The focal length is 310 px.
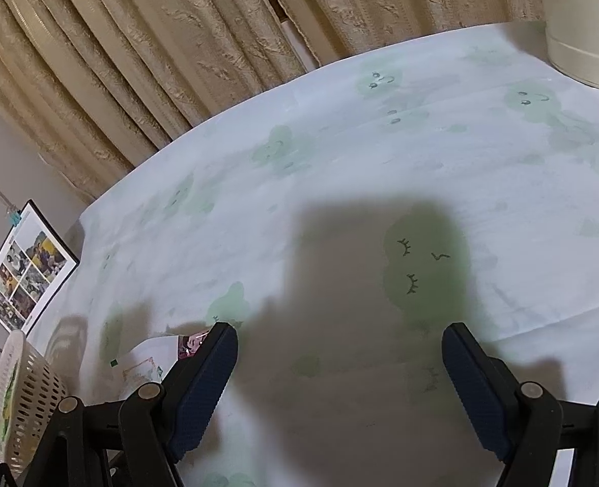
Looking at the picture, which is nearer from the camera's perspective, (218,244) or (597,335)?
(597,335)

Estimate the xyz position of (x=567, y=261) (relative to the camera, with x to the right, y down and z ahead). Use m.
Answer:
(0.118, 0.008, 0.101)

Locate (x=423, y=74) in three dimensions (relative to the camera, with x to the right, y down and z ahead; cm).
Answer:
(11.2, -16.0, 24.6)

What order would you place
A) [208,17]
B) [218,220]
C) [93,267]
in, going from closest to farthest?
[218,220] → [93,267] → [208,17]

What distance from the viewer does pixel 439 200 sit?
0.16 m

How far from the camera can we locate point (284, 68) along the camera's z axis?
664 mm

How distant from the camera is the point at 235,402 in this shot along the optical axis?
0.483 ft

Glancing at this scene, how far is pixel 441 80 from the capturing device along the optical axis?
8.94 inches

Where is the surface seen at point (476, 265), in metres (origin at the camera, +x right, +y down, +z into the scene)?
(0.080, 0.010, 0.126)

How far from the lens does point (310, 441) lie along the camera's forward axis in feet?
0.39

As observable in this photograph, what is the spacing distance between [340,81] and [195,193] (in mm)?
188

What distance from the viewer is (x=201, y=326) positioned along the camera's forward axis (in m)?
0.19

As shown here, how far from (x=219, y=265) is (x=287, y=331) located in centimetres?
8.5

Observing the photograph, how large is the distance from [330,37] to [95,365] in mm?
792

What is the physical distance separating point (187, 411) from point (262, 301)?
0.350ft

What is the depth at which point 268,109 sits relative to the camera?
31.4 cm

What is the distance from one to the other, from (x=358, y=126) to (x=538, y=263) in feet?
0.58

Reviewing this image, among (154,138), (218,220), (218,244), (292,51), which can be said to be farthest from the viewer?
(154,138)

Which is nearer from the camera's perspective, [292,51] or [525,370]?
[525,370]

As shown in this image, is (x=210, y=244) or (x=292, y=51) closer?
(x=210, y=244)

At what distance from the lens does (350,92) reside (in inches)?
11.03

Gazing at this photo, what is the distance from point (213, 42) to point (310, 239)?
29.23 inches

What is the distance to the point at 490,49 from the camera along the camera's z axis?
225mm
